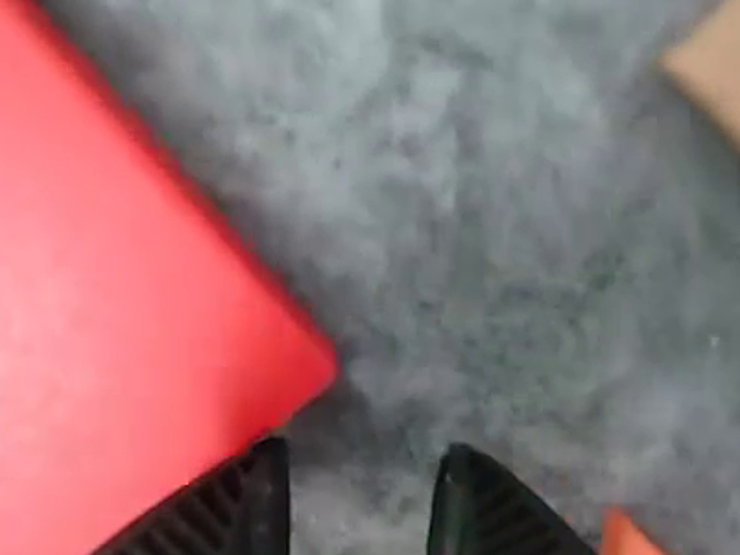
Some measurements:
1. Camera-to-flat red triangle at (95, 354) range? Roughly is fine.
11 centimeters
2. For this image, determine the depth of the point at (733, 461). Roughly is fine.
12 centimeters
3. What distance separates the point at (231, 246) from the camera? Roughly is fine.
11 centimeters
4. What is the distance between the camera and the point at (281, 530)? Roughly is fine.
11 centimeters
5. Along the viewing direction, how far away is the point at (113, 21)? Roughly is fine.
11 centimeters
